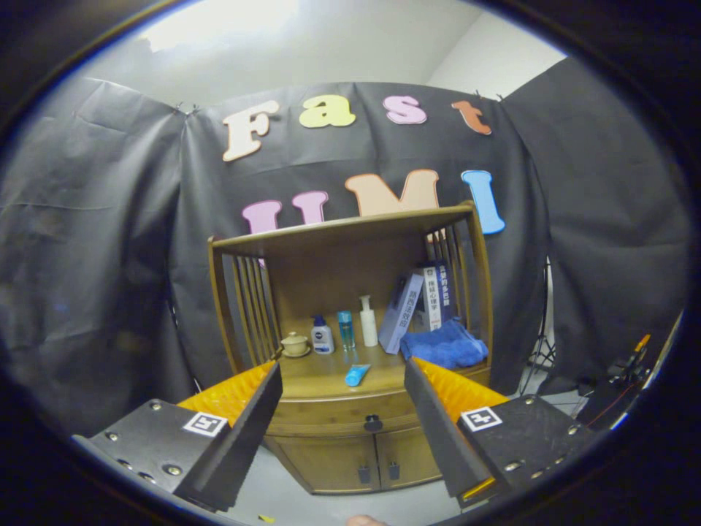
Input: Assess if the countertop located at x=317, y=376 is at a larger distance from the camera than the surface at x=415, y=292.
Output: No.
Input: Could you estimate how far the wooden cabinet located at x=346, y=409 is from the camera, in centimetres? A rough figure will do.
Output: 39 cm.
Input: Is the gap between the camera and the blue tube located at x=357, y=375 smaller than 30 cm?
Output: No.
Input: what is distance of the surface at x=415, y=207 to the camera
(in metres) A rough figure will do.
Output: 0.82 m.
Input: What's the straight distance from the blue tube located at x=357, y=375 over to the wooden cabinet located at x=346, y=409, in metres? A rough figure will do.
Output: 0.09 m.
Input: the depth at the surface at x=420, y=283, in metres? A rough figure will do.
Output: 0.61 m.
